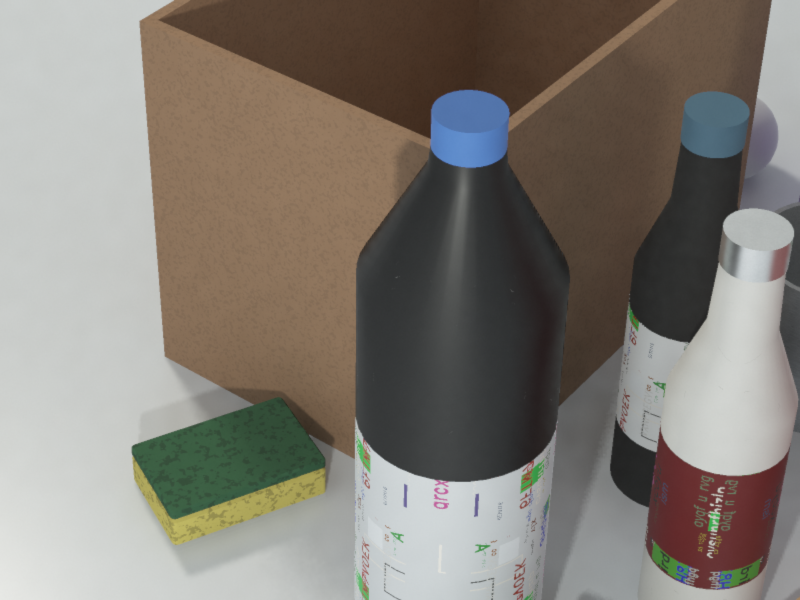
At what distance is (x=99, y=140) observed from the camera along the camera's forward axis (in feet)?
4.238

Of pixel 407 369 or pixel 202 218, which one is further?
pixel 202 218

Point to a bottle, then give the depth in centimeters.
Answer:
(458, 374), 79.2 centimeters

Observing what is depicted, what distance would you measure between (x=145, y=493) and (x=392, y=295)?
293 millimetres

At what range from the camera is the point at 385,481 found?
0.846 metres

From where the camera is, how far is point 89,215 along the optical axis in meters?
1.228

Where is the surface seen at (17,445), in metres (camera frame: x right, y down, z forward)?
(-0.206, 0.078, 1.067)

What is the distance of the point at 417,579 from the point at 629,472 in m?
0.200

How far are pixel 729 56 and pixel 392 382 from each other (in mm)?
383

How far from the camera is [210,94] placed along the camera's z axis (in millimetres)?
982

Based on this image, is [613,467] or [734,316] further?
[613,467]

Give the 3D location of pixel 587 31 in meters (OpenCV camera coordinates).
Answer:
(0.114, -0.163, 1.203)

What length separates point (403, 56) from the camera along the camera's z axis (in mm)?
1196

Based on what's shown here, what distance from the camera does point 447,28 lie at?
1.226m

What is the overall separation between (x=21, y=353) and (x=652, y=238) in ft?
1.249

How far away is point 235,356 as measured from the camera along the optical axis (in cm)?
108.3

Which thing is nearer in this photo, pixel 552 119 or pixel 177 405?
pixel 552 119

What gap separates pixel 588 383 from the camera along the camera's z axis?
1.114 m
